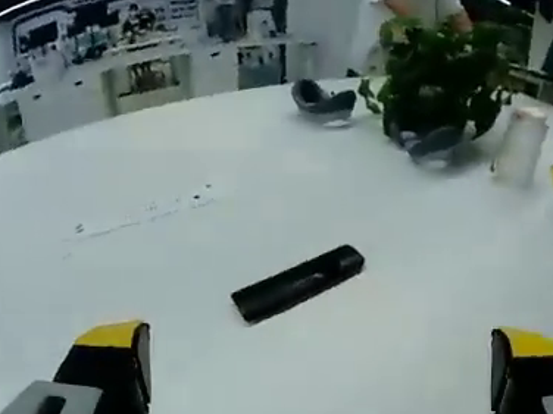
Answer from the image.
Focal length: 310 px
Input: Depth of the black remote at pixel (297, 282) from the viewer? (in cm) A rough figure will do. Leave out the unit.
Output: 30
Input: the black remote at pixel (297, 282) how wide
(in cm) A rough figure will do. Leave out the unit.
Output: 4
